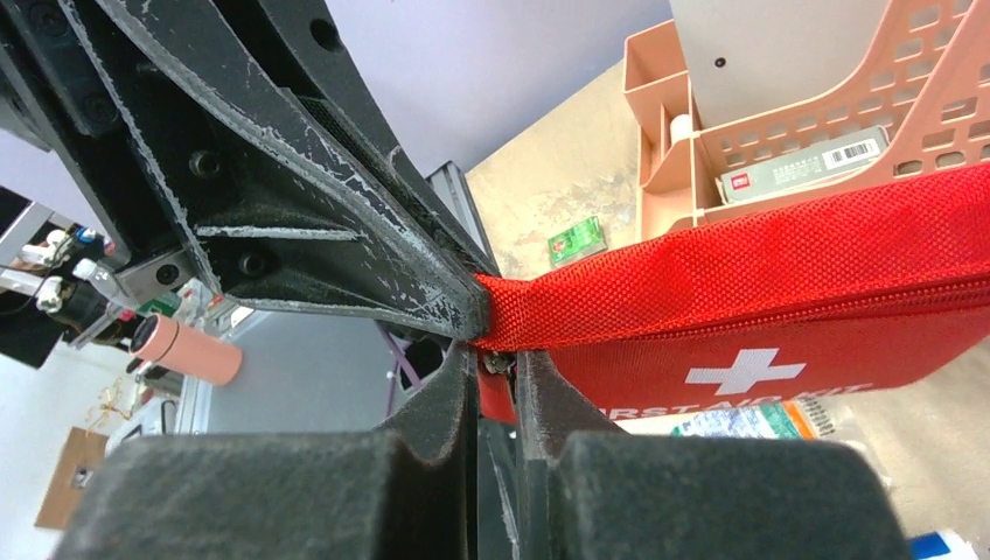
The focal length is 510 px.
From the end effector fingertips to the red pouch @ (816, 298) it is 8.1cm.
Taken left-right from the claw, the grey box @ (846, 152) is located 25.1cm right.
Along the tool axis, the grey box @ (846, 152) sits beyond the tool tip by 22.3cm.
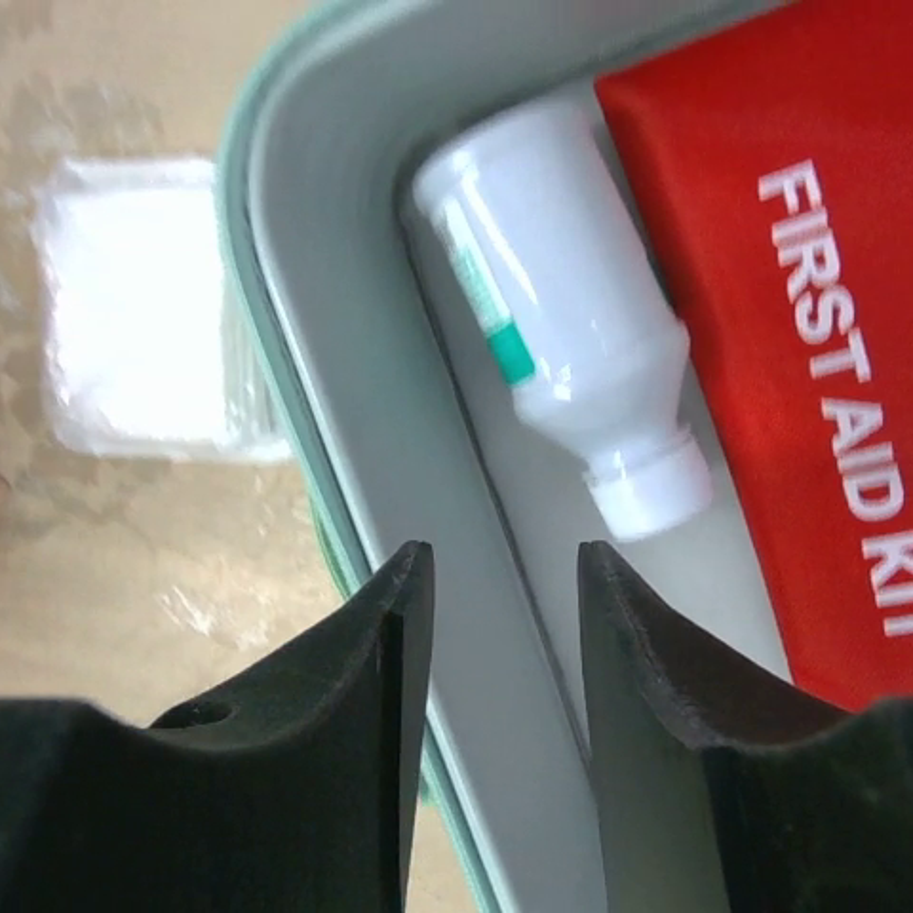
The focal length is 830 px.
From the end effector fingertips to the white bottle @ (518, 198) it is 8.4cm.
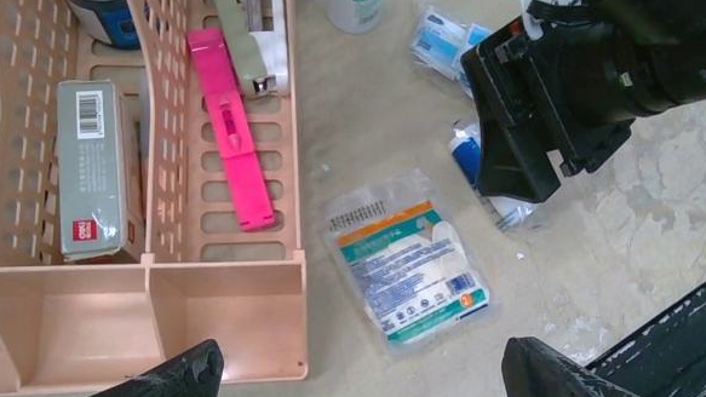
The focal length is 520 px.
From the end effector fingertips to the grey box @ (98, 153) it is 25.7cm.
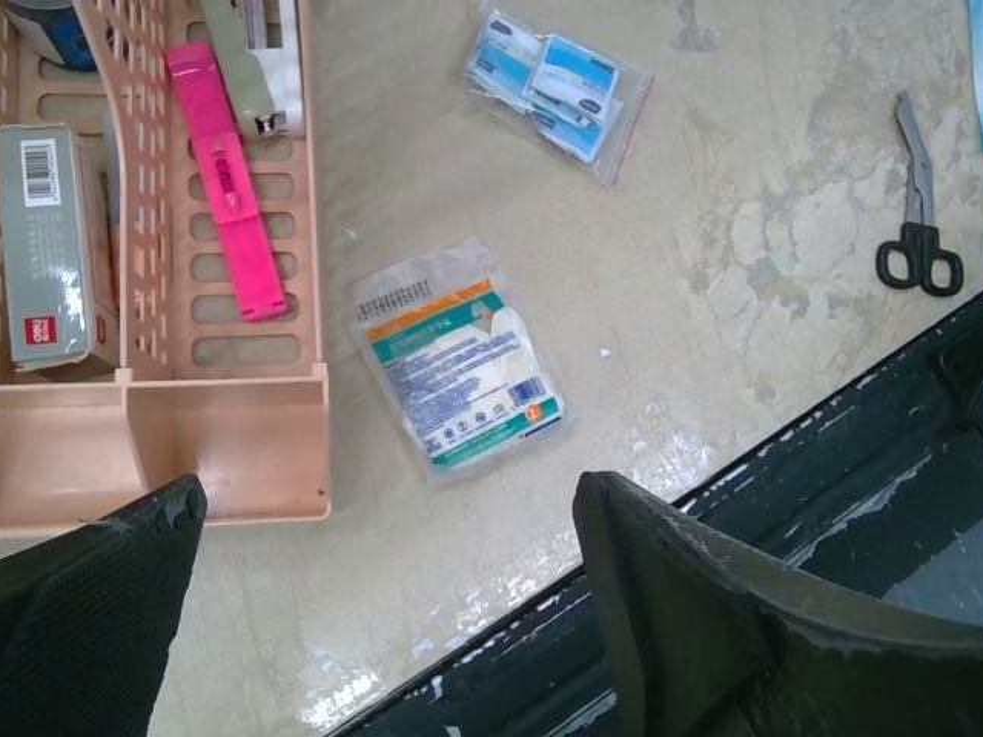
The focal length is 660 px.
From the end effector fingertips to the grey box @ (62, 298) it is 22.7cm.
